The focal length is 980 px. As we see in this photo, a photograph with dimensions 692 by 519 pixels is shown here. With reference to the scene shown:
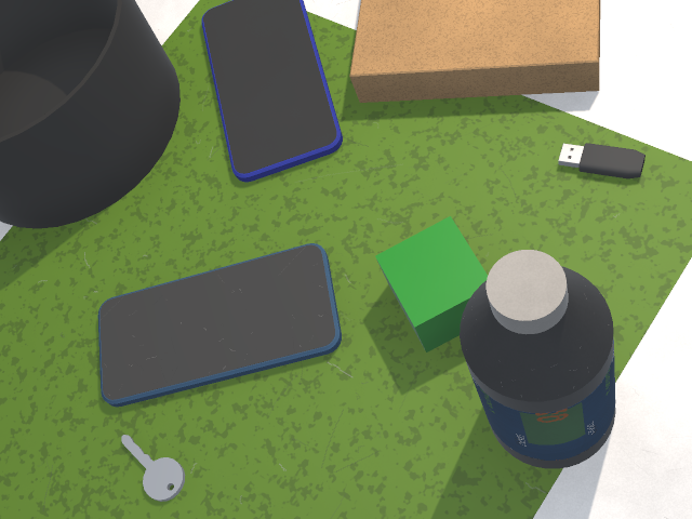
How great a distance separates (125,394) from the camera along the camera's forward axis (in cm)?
55.1

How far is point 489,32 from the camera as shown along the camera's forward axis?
57.8 centimetres

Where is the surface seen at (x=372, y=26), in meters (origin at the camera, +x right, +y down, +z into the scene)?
(0.016, -0.143, 0.603)

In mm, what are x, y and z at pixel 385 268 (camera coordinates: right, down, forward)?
(21, 5, 516)

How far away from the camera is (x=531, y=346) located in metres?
0.384

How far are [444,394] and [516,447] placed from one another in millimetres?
58

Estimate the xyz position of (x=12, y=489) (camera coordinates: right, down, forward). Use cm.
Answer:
(-18.9, 13.0, 55.0)

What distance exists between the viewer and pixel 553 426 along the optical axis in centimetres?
42.5

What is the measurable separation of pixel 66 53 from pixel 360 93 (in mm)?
232

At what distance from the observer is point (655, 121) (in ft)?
1.829

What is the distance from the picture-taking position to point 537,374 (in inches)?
15.35

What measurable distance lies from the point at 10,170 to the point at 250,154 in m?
0.143

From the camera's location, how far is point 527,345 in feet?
1.260

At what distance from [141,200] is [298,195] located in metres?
0.106

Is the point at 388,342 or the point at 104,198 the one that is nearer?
the point at 388,342

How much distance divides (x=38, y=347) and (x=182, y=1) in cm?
27.0

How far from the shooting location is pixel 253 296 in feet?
1.835

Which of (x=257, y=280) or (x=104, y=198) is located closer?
(x=257, y=280)

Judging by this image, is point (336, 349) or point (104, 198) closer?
point (336, 349)

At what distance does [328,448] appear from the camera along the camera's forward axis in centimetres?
51.6

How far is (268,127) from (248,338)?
0.144m
